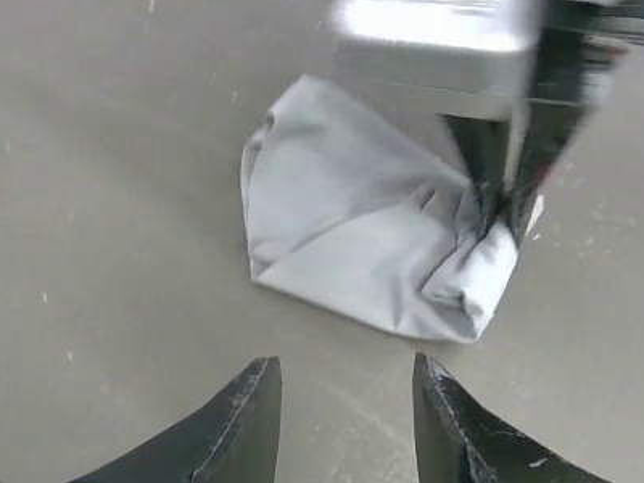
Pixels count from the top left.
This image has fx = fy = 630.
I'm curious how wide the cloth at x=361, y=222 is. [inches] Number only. 5.6
